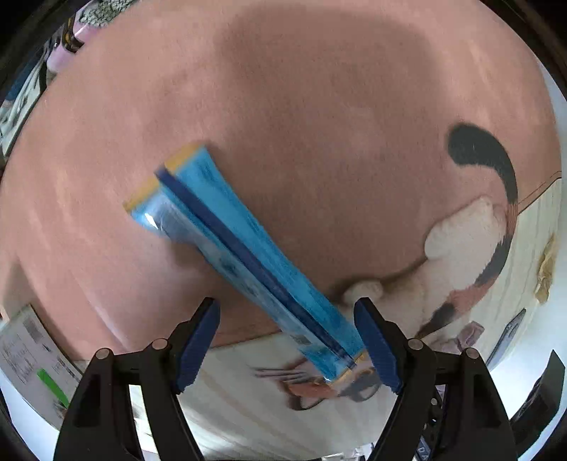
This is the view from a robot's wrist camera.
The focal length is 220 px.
When you look at this photo, can you tell me which of the two, the point at 367,95 or the point at 438,269, is positioned farther away from the camera that took it?

the point at 438,269

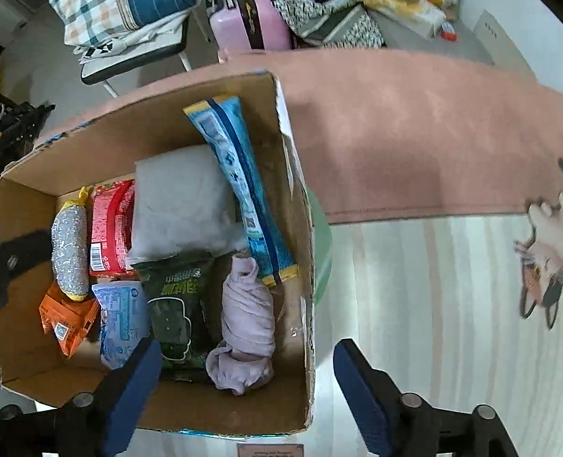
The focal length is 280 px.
When you look at this photo, can you tell me which of the two, the point at 469,210 or the point at 183,421, is positioned farther away from the camera that took it?

the point at 469,210

